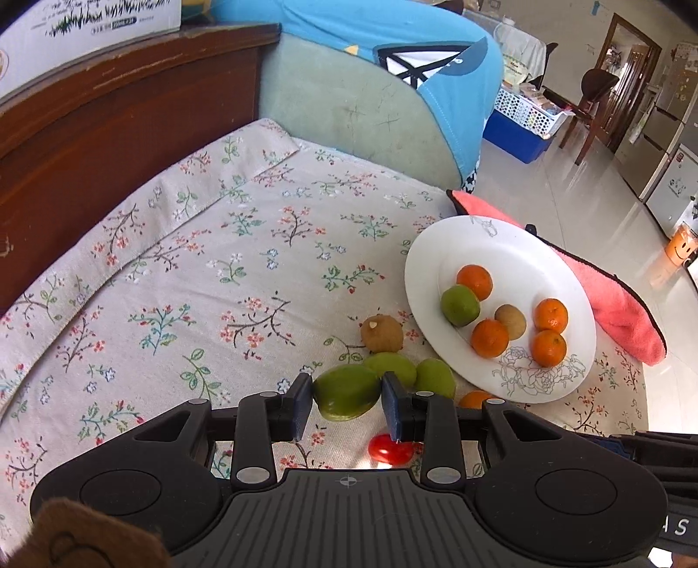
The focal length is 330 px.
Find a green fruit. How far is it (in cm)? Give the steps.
Location: (384, 361)
Edges: (369, 356), (416, 376)
Size in pixels = √((416 − 369)² + (376 − 356)²) = 51 px
Real size ≈ 3.4 cm
Depth = focal length × real size / size in pixels = 330 × 3.4 / 51 = 22.0 cm
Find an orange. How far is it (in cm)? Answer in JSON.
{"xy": [473, 277], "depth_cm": 25.9}
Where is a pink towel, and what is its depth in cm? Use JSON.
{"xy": [621, 312], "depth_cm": 28.4}
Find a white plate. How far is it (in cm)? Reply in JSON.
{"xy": [527, 271], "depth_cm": 30.8}
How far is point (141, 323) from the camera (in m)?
0.213
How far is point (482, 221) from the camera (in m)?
0.328
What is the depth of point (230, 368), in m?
0.208
